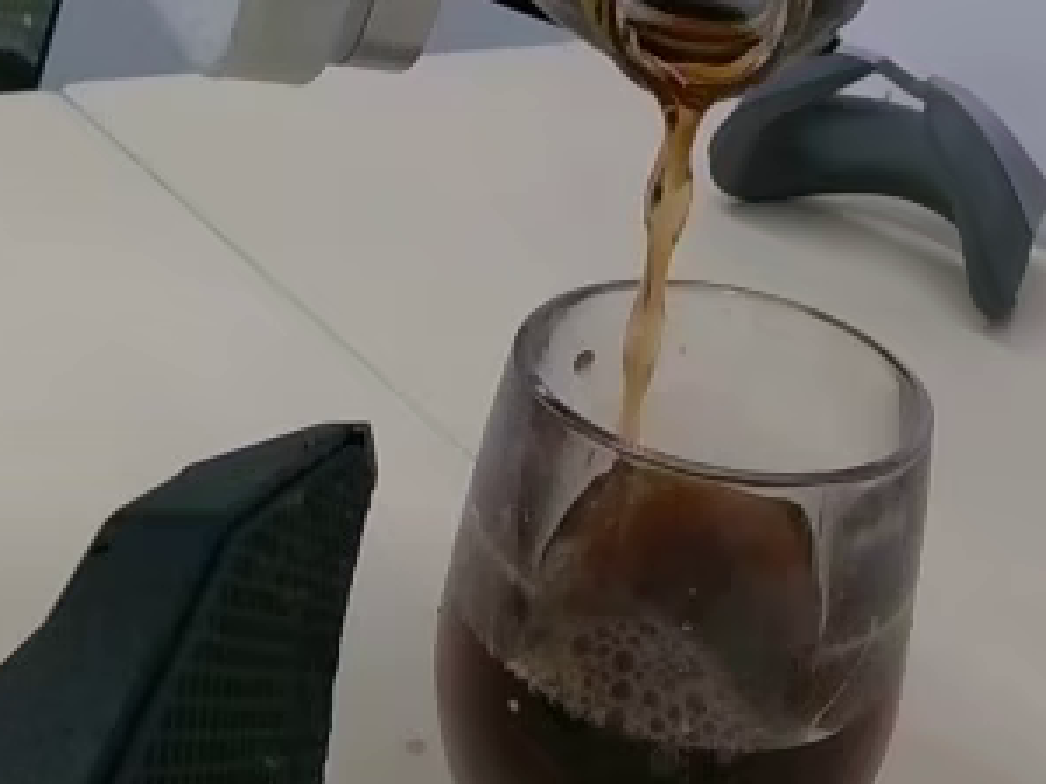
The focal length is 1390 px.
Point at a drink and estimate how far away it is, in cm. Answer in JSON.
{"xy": [655, 722], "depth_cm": 17.0}
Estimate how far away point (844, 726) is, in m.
0.180
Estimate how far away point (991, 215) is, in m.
0.621
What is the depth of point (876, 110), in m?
0.664
